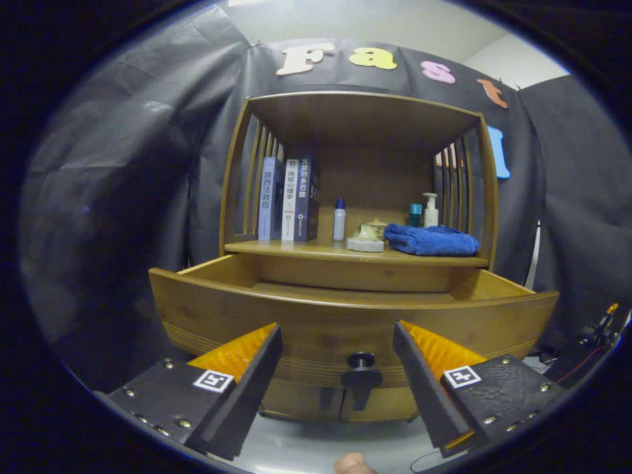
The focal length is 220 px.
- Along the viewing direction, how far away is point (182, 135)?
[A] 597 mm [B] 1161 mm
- [A] 597 mm
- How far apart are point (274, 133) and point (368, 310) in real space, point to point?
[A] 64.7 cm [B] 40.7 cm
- [A] 64.7 cm
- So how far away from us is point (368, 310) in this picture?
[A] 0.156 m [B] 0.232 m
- [A] 0.156 m
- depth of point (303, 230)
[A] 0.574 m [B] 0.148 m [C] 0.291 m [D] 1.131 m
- [A] 0.574 m
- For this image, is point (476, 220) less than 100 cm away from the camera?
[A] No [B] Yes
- [B] Yes
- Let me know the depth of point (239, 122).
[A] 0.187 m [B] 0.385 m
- [B] 0.385 m
